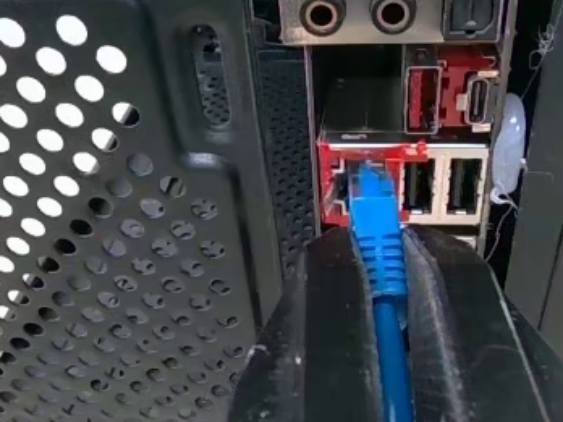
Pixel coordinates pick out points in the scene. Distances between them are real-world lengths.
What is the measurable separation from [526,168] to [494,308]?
0.054m

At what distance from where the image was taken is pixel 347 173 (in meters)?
0.119

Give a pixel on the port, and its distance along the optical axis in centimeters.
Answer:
[353, 178], 11.5 centimeters

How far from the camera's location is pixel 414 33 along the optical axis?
0.334ft

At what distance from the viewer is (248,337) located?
0.504 ft

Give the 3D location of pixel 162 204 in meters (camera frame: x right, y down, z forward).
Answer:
(-0.023, -0.001, 0.128)

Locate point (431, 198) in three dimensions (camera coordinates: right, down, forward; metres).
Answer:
(0.030, -0.003, 0.125)

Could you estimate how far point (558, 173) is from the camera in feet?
0.375

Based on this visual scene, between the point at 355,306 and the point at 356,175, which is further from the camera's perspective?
the point at 356,175

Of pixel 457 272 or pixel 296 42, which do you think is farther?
pixel 296 42

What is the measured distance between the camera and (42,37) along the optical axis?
0.107 meters

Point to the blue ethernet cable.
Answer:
(393, 353)

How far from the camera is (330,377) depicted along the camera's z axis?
6.1 cm

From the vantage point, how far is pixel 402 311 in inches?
3.50

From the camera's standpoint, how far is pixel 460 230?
0.129 metres

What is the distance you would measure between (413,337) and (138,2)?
0.068m

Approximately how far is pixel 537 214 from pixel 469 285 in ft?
0.184

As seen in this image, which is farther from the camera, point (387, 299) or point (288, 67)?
point (288, 67)

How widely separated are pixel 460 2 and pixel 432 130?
0.025 meters
